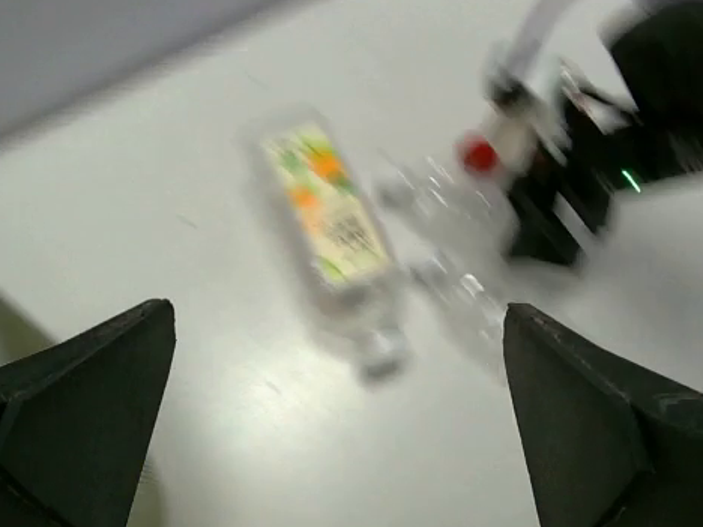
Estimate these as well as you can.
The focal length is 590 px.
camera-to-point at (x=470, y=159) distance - 0.581m.
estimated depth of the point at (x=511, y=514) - 0.473m.
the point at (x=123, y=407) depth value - 0.122m.
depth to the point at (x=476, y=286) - 0.537m.
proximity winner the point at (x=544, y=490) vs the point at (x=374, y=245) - The point at (x=544, y=490).
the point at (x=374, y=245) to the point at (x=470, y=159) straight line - 0.180m.
